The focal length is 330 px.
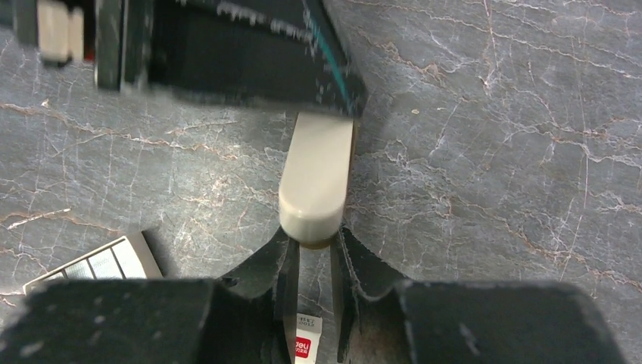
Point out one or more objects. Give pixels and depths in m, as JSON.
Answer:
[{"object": "small cream stapler", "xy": [317, 175], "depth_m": 0.112}]

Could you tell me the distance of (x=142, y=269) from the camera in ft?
0.51

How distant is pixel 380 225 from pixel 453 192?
39mm

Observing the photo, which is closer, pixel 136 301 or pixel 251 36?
pixel 136 301

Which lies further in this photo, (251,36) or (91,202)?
(91,202)

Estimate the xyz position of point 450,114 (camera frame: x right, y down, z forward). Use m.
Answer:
(0.065, -0.034, 0.162)

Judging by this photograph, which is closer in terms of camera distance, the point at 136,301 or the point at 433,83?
the point at 136,301

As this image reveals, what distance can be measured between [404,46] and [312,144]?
0.08 meters

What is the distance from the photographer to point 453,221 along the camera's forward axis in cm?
16.1

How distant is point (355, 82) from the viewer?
0.389ft

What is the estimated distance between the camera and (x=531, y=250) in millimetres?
160

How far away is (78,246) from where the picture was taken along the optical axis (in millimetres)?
166

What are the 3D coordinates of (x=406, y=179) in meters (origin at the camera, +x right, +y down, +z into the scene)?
(0.043, -0.002, 0.162)

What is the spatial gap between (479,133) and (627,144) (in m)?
0.07

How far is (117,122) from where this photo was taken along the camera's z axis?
166 millimetres

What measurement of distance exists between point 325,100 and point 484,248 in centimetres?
11.0

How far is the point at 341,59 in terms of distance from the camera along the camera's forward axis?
11.1 cm

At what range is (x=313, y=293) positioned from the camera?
16.2 centimetres
